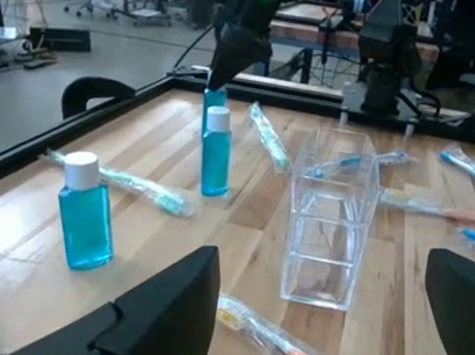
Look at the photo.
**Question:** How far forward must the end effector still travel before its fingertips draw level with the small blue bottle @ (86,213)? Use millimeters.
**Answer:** 203 millimeters

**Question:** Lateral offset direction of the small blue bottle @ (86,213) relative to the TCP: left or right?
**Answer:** Left

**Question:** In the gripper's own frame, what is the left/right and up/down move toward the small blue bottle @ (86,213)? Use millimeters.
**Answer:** Left by 159 millimeters, then down by 65 millimeters

